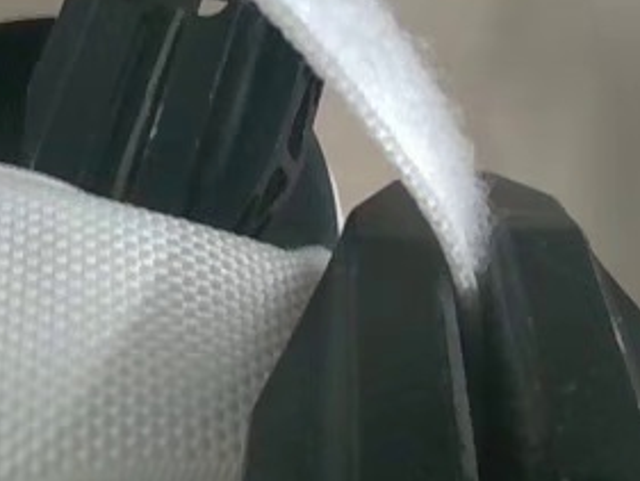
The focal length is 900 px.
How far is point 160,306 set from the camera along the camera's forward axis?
3.29 inches

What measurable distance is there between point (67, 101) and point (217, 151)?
0.020m

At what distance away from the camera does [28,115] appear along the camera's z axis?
11.4 cm

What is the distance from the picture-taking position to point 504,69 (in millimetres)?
194

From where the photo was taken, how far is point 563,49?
8.07 inches

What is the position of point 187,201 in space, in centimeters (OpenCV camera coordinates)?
(-1.6, -0.5, 10.8)

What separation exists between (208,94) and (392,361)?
0.182ft

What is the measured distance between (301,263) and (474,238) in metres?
0.019

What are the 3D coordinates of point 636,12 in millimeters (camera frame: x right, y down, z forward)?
(82, -59, 222)

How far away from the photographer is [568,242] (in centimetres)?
7.2

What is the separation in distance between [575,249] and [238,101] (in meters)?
0.053

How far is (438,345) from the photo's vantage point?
0.212 ft

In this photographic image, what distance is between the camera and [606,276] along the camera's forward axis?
0.070 metres

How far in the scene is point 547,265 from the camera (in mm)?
69

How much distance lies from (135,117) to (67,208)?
0.025 m

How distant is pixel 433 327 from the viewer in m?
0.066

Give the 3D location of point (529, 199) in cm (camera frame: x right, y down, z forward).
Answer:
(1.9, -0.4, 7.9)
